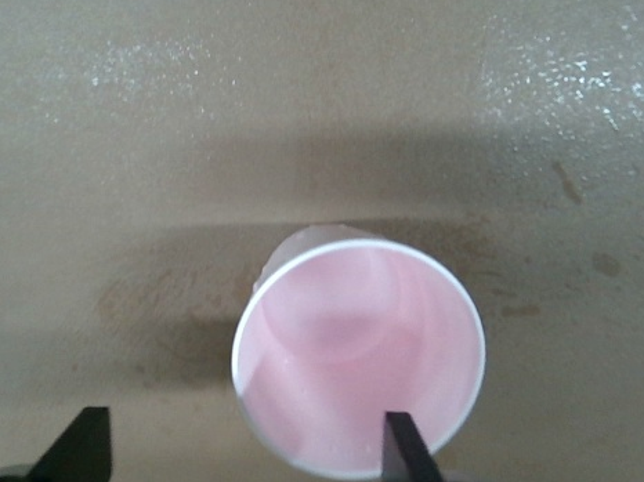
In the photo, the pink cup is found to the right of the gripper.
The pink cup sits 239 mm from the camera.
In the camera picture, the jaws need to travel toward the pink cup by going up.
